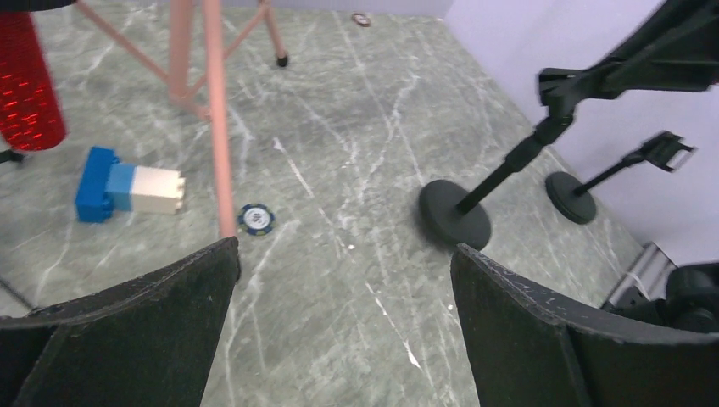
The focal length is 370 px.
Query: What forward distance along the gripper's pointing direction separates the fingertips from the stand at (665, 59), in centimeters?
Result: 21.0 cm
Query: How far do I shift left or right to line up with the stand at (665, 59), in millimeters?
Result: Right by 262 mm
